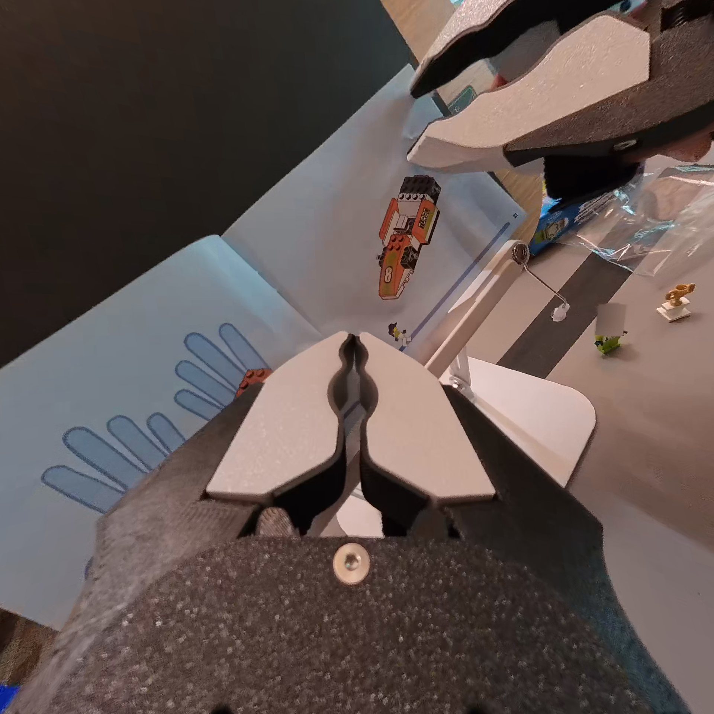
The spot at (x=401, y=275) is at a depth of 6 inches.
The camera sees the spot at (x=302, y=345) at a depth of 5 inches.
From the lens, the spot at (x=328, y=415) is about 3 inches away.
As far as I can tell, the spot at (x=155, y=288) is 4 inches from the camera.
